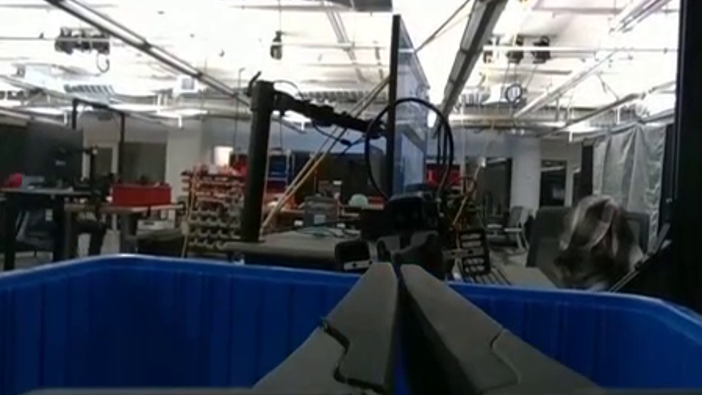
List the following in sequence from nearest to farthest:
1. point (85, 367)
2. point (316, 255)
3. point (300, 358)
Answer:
point (300, 358) < point (85, 367) < point (316, 255)

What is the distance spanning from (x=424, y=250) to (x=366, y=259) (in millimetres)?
81

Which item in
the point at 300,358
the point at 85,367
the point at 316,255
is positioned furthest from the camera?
the point at 316,255

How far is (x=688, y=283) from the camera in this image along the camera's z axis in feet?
2.254

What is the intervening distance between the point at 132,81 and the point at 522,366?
579.5 centimetres

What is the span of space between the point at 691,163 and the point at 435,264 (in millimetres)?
375

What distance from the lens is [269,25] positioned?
5053 millimetres

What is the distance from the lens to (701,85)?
24.74 inches

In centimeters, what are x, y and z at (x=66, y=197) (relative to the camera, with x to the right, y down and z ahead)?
(-224.1, 0.0, 396.3)

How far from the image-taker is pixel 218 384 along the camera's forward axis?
527mm

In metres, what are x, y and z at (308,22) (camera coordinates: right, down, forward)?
(-0.423, -1.752, 5.053)

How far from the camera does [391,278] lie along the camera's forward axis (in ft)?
0.313

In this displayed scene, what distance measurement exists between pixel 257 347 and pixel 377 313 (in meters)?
0.477

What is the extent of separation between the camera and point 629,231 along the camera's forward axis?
2147 millimetres

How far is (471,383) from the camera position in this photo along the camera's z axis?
6.1 cm

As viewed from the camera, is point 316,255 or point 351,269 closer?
point 351,269

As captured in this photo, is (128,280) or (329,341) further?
(128,280)

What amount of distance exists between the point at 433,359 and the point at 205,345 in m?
0.505

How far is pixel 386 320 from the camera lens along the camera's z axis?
0.251 ft

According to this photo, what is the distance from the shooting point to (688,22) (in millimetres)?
617

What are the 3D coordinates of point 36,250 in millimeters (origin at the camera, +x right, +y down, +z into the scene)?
(-2532, 428, 4048)

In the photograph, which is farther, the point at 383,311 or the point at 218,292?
the point at 218,292

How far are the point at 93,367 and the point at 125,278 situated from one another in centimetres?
9.5
